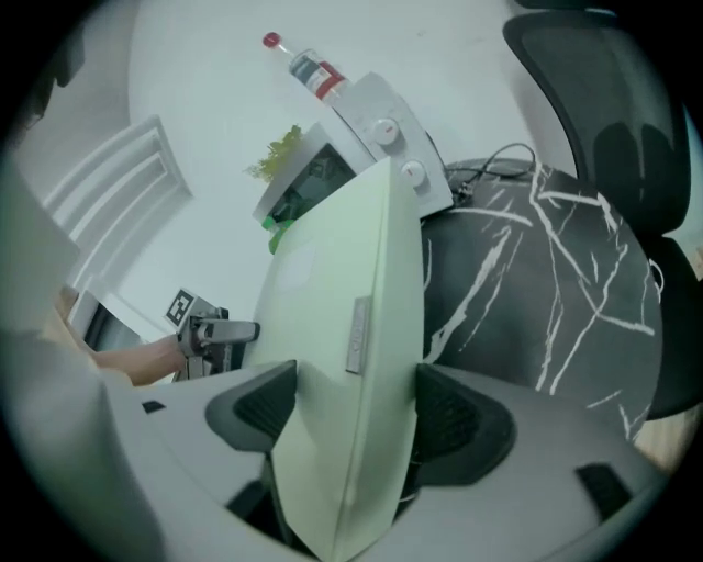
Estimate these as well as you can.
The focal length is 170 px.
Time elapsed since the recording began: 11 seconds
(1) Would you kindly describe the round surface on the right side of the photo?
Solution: It is a dark, round surface with a white marble-like vein pattern.
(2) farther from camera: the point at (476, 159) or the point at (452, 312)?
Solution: the point at (476, 159)
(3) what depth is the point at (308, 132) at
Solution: 0.21 m
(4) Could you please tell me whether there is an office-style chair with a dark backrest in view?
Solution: Yes, there is.
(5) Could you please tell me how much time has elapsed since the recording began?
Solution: 11 seconds have elapsed since the recording began.
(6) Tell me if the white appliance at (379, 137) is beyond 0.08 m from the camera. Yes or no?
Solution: yes
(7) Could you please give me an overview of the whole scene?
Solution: A gripper with black fingers is holding a pale green, box-like object in an indoor room. Beyond it are a white appliance with two knobs, a bottle with a red cap and a bit of greenery, with a dark marble-patterned round surface and a black chair to the right. On the left, a person's arm reaches in near another gripper-like device with a black-and-white marker.
